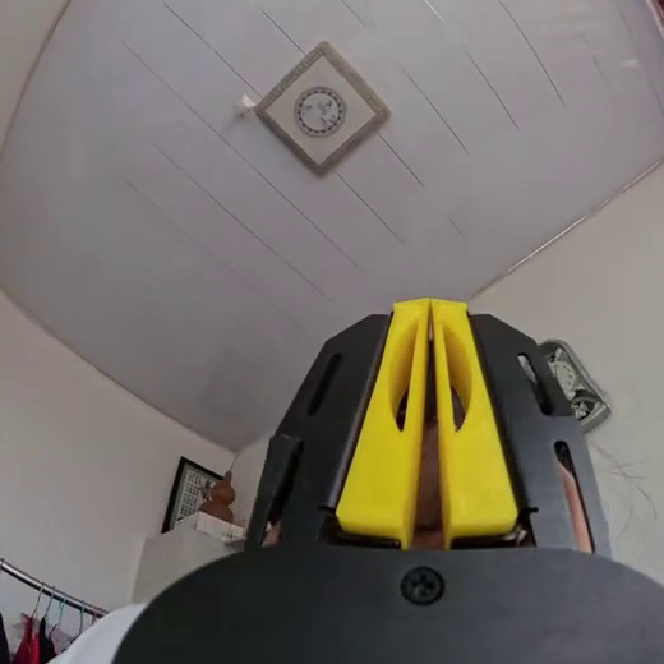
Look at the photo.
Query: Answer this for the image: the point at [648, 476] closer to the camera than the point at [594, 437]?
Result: Yes
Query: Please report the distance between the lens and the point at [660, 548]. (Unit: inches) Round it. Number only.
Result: 34
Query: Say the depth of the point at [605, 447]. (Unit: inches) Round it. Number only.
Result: 51
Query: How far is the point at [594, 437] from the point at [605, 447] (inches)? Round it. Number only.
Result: 3
